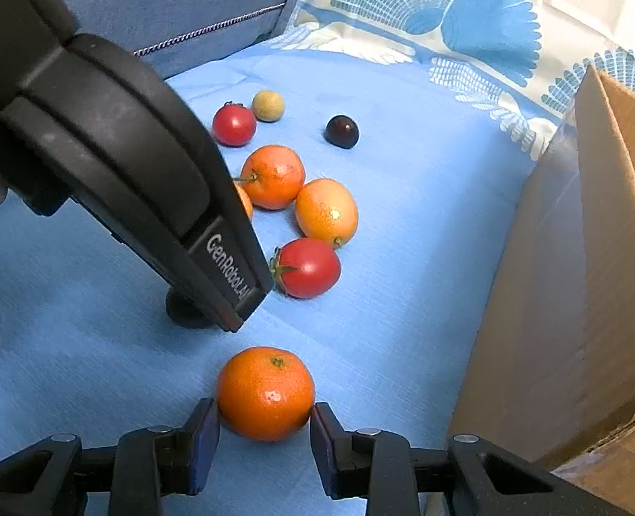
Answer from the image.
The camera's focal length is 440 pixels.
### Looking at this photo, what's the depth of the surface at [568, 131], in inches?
10.9 inches

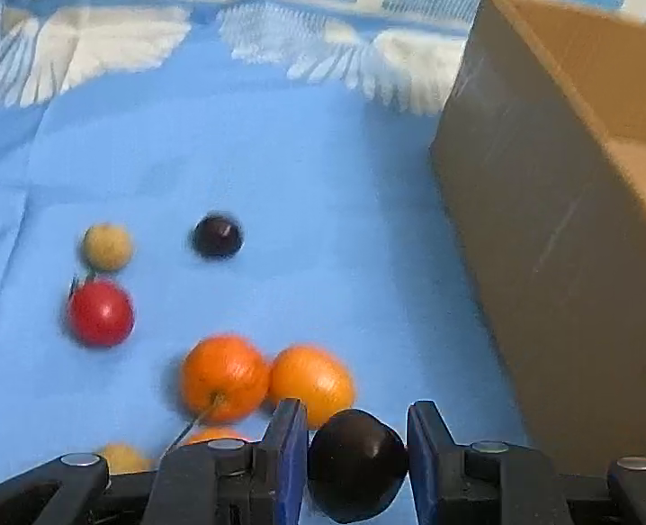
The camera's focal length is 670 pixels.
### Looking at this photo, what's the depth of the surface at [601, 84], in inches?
18.1 inches

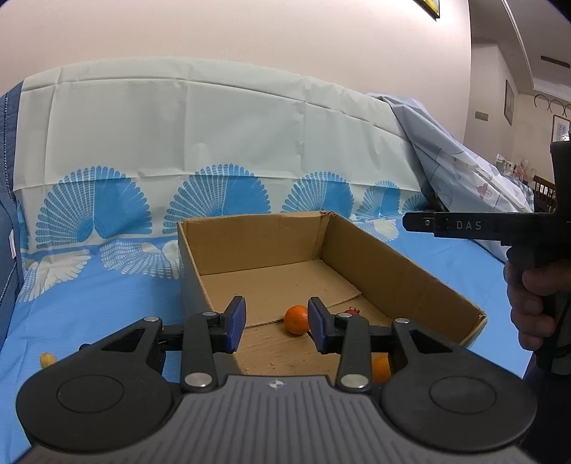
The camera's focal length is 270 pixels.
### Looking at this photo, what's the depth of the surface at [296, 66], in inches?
29.7 inches

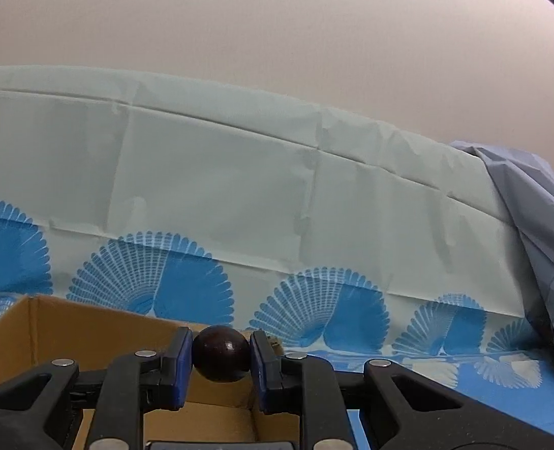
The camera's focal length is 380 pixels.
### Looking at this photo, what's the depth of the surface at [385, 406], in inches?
2.9 inches

